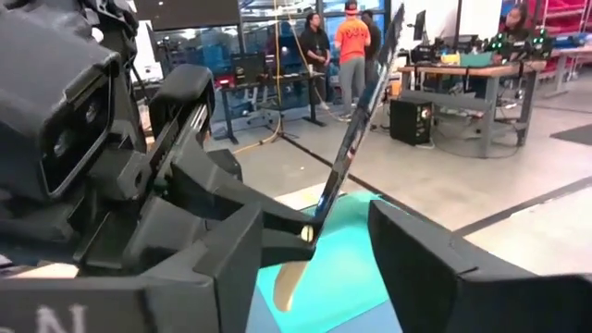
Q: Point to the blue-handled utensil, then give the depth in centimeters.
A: No blue-handled utensil in view, so I can't say.
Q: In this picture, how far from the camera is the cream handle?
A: Its depth is about 18.4 centimetres.
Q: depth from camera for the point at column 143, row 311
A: About 3.4 centimetres.
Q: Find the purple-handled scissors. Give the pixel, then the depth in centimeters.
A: I can't see the purple-handled scissors here.
